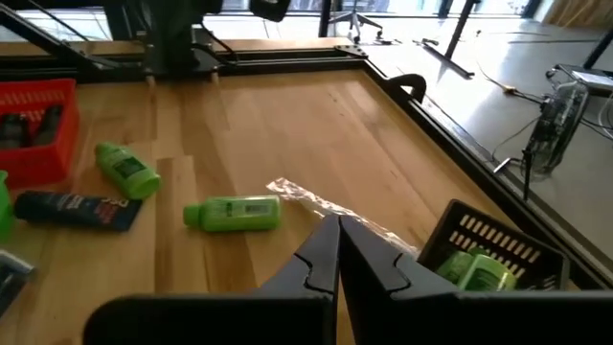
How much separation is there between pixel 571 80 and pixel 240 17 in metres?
3.176

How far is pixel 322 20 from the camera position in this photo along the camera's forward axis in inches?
100.09

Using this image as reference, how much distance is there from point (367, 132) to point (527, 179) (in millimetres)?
1429

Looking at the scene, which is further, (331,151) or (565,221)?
(565,221)

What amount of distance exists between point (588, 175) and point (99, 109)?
2.511 metres

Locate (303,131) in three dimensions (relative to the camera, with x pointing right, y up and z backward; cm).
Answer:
(-1.5, 6.1, -47.5)

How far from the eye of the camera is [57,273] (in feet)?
0.889

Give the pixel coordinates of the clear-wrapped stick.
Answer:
(326, 207)

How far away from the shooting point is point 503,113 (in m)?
2.405

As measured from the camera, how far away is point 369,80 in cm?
63.1

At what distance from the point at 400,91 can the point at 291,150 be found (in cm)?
26.6

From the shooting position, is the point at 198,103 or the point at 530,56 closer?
the point at 198,103

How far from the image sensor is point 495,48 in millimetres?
3492

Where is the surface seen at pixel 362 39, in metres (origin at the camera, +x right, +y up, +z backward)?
(0.527, 1.406, -3.289)

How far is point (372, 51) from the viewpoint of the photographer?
3.086 m

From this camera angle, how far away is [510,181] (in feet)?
5.771

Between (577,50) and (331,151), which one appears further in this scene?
(577,50)

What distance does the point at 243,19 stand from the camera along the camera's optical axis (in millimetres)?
3201
